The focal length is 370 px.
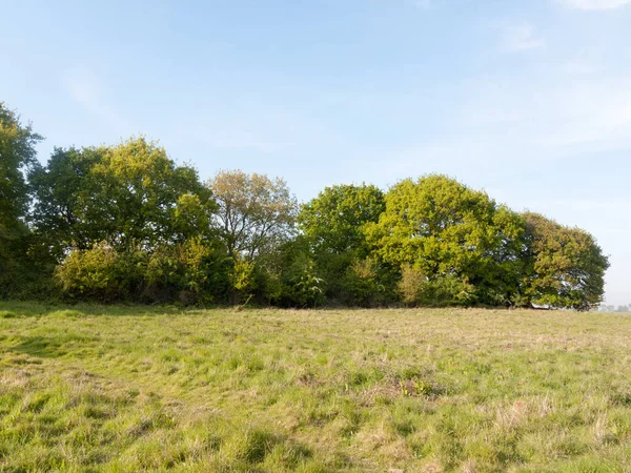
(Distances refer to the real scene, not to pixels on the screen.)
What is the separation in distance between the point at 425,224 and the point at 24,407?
3781cm

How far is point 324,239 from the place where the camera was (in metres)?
42.5

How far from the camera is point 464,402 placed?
7.42 m

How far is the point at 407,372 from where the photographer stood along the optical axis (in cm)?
886

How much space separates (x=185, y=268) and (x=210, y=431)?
24.9 meters

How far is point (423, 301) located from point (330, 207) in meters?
15.0

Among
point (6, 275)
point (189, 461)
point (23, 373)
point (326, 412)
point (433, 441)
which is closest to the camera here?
point (189, 461)

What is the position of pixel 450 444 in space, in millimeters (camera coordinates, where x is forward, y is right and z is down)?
(5477, 1995, 3066)

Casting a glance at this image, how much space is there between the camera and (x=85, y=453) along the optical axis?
499cm

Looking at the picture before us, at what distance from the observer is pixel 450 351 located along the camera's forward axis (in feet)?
40.4

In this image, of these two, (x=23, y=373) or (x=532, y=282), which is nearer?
(x=23, y=373)

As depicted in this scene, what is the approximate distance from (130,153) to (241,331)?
2271 centimetres

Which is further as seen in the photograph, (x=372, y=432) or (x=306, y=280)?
(x=306, y=280)

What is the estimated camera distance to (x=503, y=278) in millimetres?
39906

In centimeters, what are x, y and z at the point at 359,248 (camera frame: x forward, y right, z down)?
(4119, 484, 134)

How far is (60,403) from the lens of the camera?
21.4 feet

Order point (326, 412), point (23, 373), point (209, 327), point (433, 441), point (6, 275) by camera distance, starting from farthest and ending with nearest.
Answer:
point (6, 275) → point (209, 327) → point (23, 373) → point (326, 412) → point (433, 441)

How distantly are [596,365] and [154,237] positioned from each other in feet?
95.2

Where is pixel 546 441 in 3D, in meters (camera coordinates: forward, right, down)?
(5.50, 3.42, 3.05)

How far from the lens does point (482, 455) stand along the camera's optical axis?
5180 mm

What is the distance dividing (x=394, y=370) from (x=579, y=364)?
614cm

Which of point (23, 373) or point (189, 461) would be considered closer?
point (189, 461)

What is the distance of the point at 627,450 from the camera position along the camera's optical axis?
5.11 meters
